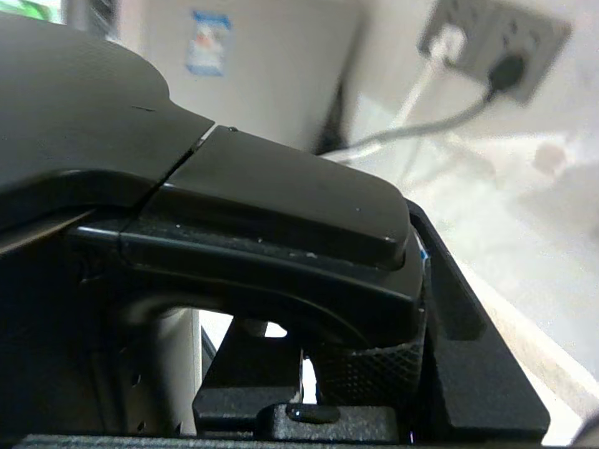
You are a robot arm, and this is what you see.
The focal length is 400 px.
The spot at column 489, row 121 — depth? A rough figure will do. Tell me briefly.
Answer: About 501 mm.
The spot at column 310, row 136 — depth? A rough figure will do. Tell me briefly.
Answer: About 714 mm.
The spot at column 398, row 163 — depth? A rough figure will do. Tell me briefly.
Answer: About 633 mm.
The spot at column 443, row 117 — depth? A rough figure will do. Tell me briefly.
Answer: About 551 mm.
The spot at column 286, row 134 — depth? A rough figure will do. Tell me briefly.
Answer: About 670 mm.
